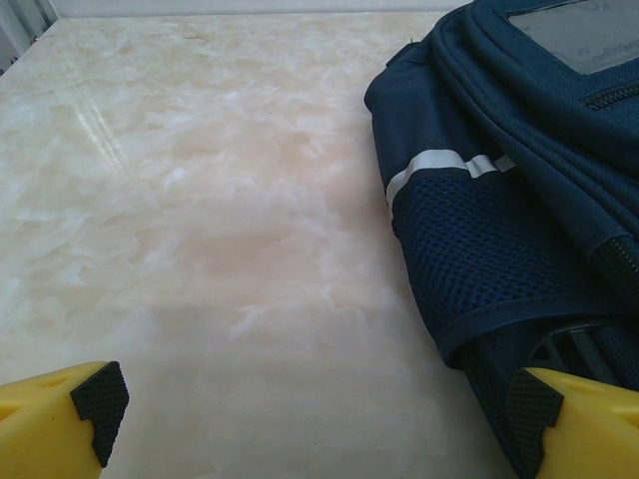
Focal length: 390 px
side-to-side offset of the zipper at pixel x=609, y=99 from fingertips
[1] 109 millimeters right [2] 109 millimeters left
1
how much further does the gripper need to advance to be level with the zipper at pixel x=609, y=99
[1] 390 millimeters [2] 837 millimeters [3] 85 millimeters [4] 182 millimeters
3
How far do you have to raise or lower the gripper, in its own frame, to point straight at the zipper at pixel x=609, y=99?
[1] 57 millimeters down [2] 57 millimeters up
2
